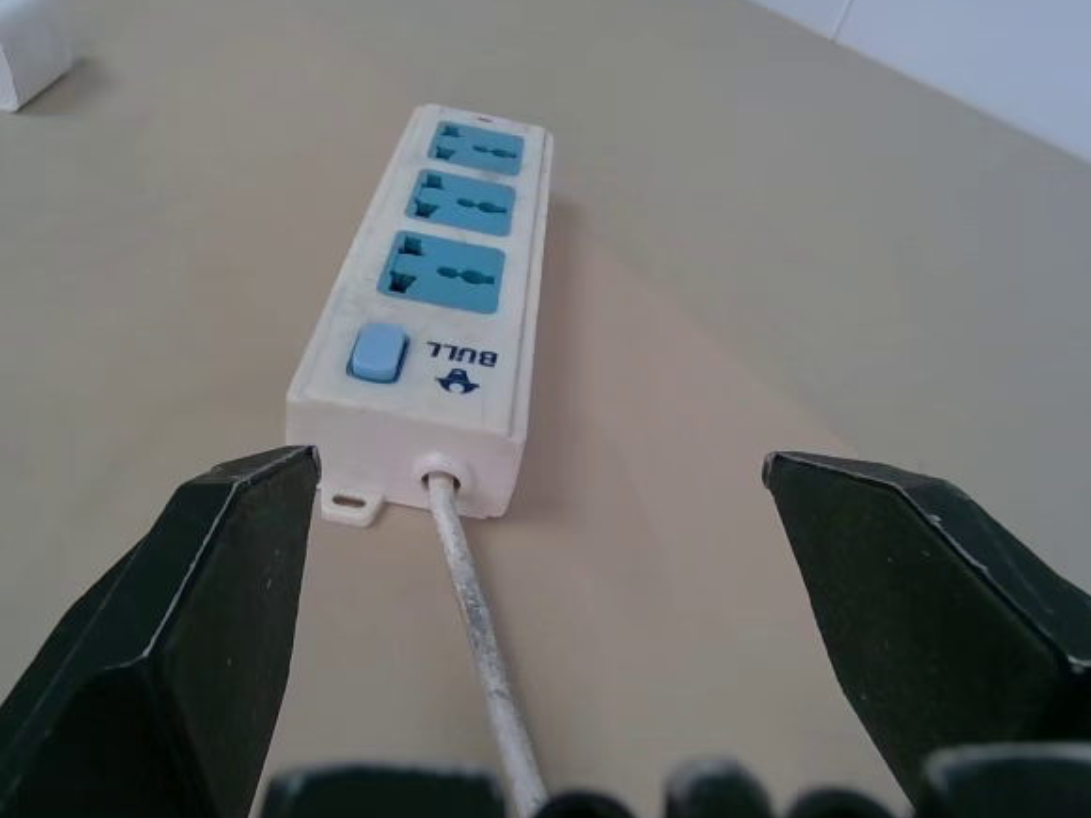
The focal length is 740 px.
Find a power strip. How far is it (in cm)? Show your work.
Pixel: (411, 384)
Opposite edges: (324, 309), (535, 328)
Span in pixels = sqrt((535 - 324)^2 + (328 - 309)^2) = 212 px
Physical span: about 5.8 cm
Depth = focal length * physical span / span in pixels = 740 * 5.8 / 212 = 20.2 cm
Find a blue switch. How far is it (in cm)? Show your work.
Pixel: (377, 356)
Opposite edges: (355, 346), (402, 358)
Span in pixels = sqrt((402 - 355)^2 + (358 - 346)^2) = 49 px
Physical span: about 1.2 cm
Depth = focal length * physical span / span in pixels = 740 * 1.2 / 49 = 18.1 cm
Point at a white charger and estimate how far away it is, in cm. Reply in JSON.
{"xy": [4, 36], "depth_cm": 28.7}
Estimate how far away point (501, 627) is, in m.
0.177
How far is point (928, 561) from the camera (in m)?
0.070
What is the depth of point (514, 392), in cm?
18.9
